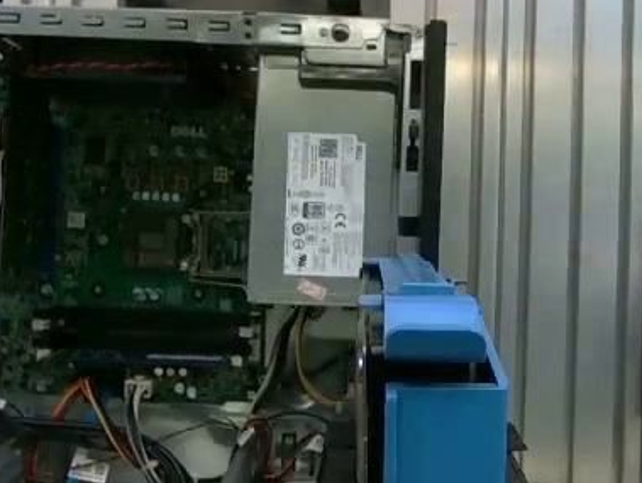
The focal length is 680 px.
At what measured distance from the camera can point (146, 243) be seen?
1.689ft

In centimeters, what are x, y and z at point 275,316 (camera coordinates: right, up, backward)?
(-3.4, -5.6, -52.1)

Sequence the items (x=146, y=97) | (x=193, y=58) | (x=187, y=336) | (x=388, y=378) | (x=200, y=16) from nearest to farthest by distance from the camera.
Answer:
1. (x=388, y=378)
2. (x=200, y=16)
3. (x=193, y=58)
4. (x=146, y=97)
5. (x=187, y=336)

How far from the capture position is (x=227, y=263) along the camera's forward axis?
20.06 inches

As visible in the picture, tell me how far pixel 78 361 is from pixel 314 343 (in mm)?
171

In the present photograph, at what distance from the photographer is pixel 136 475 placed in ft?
1.776

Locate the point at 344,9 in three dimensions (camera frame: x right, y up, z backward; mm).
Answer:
(18, 172, -488)

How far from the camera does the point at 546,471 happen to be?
0.526 meters

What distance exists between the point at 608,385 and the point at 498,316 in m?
0.103

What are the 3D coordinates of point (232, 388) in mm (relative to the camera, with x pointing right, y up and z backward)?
(-65, -109, -516)

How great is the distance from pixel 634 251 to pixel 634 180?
0.186ft

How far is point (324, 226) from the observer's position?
1.206 feet

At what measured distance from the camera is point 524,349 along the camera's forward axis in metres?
0.525

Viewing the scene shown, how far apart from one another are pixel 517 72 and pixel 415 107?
0.204m

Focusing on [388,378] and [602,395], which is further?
[602,395]

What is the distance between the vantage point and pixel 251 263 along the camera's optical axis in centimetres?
37.0

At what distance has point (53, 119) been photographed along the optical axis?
51.5 centimetres

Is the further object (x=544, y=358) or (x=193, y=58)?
(x=544, y=358)

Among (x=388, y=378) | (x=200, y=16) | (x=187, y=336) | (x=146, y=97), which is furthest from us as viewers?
(x=187, y=336)

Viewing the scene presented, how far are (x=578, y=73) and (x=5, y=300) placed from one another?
47.4cm

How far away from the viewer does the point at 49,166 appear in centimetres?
50.6

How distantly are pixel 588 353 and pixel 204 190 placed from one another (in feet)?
1.062

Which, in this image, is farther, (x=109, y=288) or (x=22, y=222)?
(x=109, y=288)
